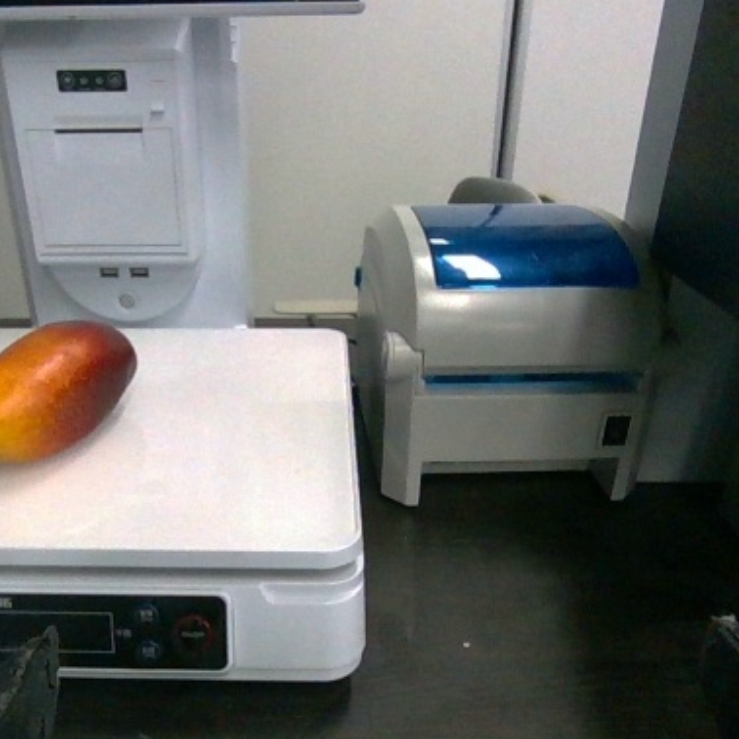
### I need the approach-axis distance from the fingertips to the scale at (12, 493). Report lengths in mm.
249 millimeters.

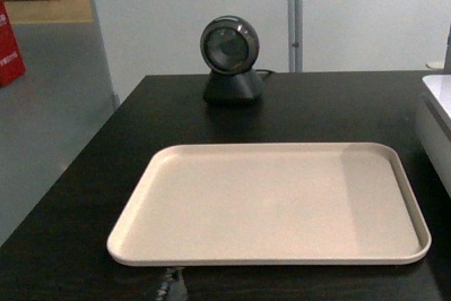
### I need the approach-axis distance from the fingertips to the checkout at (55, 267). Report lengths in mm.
237 millimeters.

